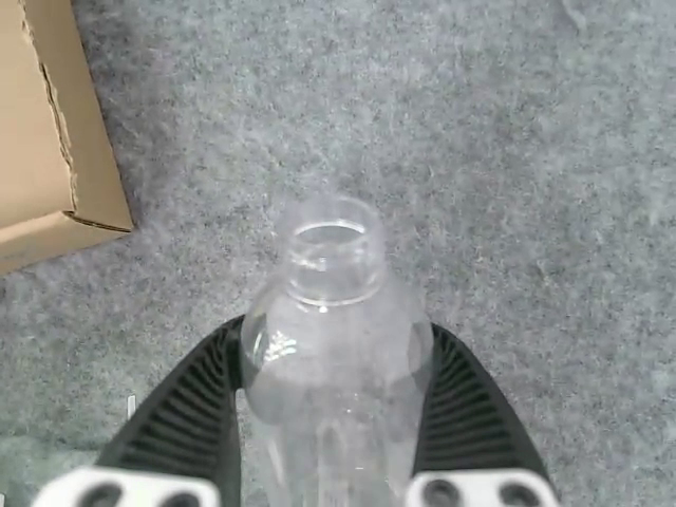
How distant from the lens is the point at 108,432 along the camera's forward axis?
21.3 centimetres

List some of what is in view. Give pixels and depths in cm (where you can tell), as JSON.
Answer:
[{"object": "grey carpeted table", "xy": [507, 127], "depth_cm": 21.9}, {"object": "brown cardboard box", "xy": [53, 158]}]

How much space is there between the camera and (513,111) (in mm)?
219

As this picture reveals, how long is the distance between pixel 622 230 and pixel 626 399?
0.08 m

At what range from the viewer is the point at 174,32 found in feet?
0.72

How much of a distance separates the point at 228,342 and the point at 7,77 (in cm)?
19.5

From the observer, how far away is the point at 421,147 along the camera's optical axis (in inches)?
8.59

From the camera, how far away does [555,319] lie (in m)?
0.21

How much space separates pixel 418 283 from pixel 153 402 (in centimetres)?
14.2

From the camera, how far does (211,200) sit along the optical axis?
0.714ft

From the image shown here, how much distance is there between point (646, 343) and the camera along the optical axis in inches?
8.49

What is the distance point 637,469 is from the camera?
21.3cm

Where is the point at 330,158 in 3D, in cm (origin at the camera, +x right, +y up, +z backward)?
(-0.9, 4.4, -21.8)

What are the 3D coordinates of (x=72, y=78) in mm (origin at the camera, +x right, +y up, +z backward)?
(-110, 70, -190)

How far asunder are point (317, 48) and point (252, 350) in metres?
0.16
